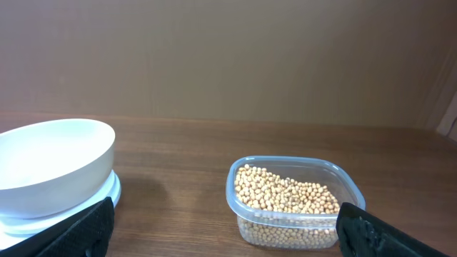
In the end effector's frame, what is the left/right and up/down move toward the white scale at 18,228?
9.3 in to the left and 5.5 in down
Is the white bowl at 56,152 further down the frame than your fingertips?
no
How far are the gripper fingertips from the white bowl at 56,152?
14.9 in
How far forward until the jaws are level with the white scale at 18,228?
4.6 in
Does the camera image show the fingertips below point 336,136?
yes
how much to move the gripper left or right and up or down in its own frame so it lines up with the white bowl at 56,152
10.6 in to the left and 4.5 in down
